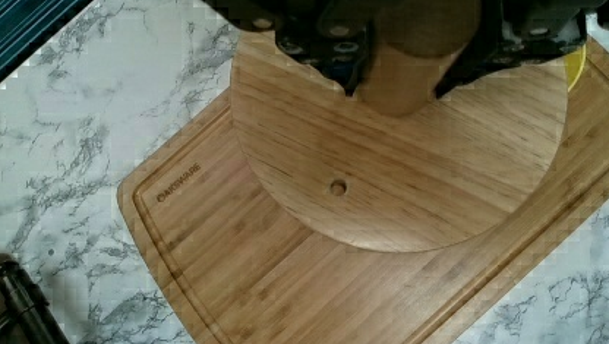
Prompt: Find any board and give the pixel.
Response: 287,287

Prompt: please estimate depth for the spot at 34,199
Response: 46.3 centimeters

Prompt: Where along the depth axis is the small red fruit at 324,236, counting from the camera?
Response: Small red fruit not found

